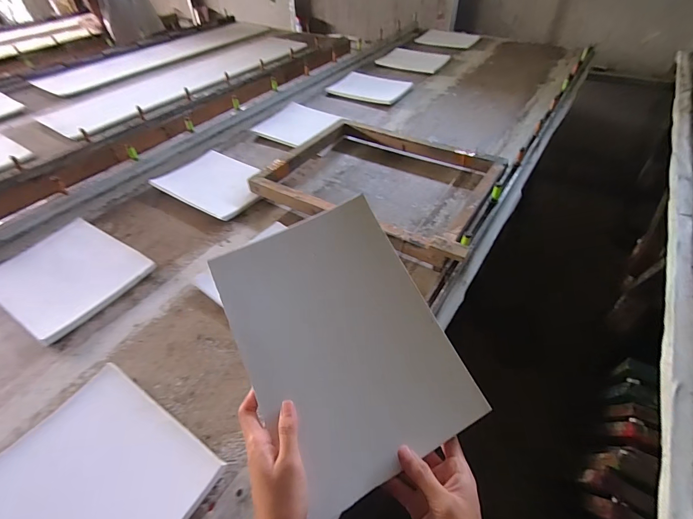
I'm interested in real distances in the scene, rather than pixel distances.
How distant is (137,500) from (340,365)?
306mm

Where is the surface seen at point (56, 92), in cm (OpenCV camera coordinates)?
(-130.9, -75.4, 159.6)

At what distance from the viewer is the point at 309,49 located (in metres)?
1.832

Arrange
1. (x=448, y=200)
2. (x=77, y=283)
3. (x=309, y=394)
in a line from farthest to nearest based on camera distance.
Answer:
(x=448, y=200) → (x=77, y=283) → (x=309, y=394)

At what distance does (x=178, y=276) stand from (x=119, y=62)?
1777 mm

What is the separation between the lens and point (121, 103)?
4.950 ft

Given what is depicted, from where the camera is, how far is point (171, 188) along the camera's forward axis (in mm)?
916

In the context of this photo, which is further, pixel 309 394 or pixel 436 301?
pixel 436 301

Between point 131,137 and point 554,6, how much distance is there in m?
2.222

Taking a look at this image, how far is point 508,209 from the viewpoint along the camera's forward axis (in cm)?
79.3

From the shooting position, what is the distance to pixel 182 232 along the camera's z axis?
0.798 meters

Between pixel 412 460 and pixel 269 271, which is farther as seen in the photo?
pixel 269 271

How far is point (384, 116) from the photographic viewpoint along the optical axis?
3.883 ft

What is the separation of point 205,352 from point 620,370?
3.555 ft

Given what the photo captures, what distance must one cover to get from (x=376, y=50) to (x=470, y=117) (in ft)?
2.394

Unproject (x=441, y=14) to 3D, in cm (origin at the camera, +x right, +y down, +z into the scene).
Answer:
(56.3, -146.0, 210.5)

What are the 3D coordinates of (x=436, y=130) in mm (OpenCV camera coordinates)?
(280, -402, 1104)

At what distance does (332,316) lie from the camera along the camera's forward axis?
1.283ft

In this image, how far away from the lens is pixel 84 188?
0.890 meters

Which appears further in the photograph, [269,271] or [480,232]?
[480,232]

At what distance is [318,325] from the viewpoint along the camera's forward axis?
1.268 ft

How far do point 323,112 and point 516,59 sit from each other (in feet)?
3.093

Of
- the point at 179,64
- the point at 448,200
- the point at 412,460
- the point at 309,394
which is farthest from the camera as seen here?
the point at 179,64
